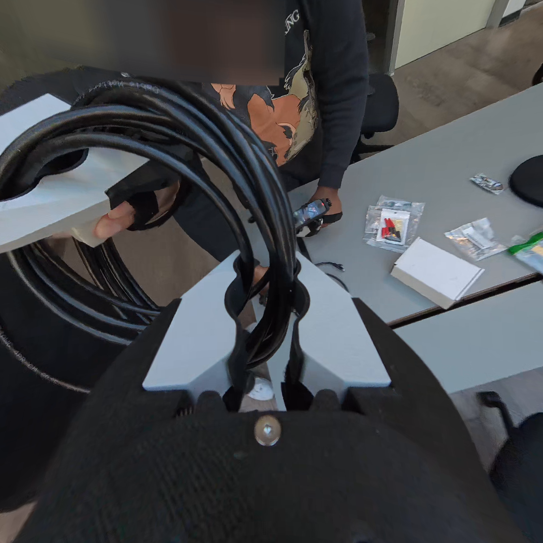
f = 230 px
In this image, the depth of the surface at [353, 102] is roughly 22 in.
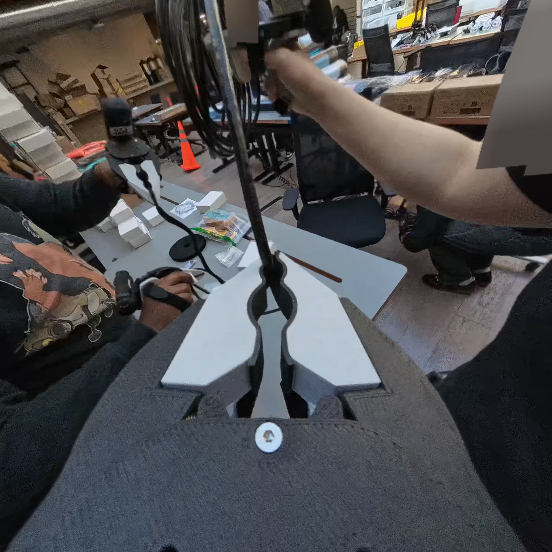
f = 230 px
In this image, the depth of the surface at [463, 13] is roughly 132 in.
